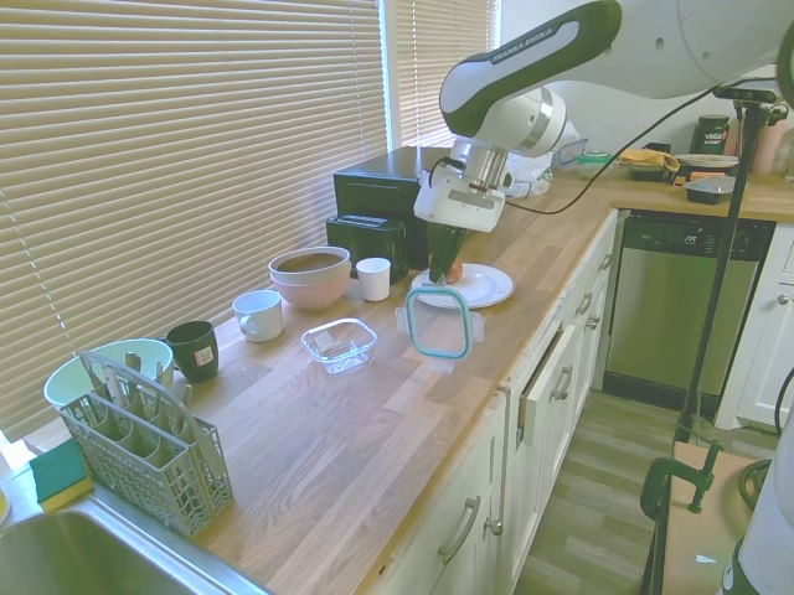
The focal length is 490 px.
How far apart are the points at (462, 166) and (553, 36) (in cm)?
25.5
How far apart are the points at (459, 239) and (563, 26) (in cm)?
36.6
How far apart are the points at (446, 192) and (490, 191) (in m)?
0.113
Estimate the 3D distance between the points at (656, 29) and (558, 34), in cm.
9.3
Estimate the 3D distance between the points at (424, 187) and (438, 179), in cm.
2.4
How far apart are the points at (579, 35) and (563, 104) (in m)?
0.178
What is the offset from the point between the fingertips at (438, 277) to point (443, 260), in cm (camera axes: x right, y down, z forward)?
0.6, -2.5, -2.4
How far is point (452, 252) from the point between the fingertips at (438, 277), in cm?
5.0
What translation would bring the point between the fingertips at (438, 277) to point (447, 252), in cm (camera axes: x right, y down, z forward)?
1.2, -3.9, -3.1
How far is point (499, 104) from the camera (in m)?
0.587
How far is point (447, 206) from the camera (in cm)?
73.6
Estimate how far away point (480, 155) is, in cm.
73.1
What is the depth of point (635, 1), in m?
0.459
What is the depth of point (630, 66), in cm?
47.1
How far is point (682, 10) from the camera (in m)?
0.428
